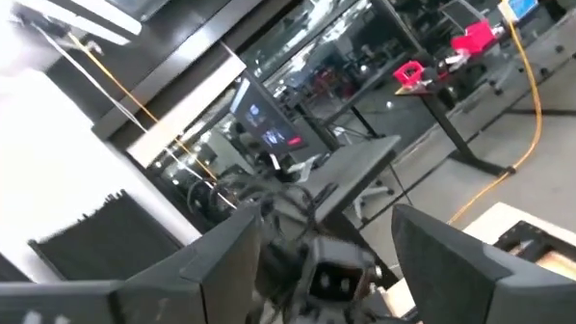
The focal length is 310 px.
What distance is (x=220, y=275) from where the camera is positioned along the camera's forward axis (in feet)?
0.22

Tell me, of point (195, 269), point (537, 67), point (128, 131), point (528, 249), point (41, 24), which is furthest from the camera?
point (128, 131)

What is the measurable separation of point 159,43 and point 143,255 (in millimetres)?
2116

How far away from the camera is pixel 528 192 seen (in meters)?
1.77

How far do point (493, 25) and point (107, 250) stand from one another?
11.844ft

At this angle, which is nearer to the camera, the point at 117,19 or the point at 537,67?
the point at 117,19

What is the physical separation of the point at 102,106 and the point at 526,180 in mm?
3876

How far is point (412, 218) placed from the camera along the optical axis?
0.293 ft

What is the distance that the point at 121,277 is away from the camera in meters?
2.84

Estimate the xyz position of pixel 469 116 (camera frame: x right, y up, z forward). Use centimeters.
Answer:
(190.2, 47.9, 316.8)

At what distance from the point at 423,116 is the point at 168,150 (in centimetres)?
297.5

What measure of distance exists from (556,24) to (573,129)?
89.16 inches

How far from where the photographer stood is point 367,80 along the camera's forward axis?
139.49 inches

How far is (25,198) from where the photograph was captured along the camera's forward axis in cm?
286.6

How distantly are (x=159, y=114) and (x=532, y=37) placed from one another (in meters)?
4.20

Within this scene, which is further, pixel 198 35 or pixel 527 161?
pixel 198 35

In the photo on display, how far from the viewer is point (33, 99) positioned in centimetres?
325.6

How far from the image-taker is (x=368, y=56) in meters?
3.51

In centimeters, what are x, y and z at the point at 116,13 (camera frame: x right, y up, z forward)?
(-103.7, 89.9, 191.4)

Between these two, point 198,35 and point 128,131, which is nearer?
point 198,35

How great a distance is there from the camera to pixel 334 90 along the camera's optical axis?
359.7 cm

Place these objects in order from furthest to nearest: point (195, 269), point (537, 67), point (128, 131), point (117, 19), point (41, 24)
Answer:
point (128, 131)
point (537, 67)
point (41, 24)
point (117, 19)
point (195, 269)

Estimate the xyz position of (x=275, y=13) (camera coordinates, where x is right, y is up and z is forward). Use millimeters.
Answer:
(-123, 1569, 3309)
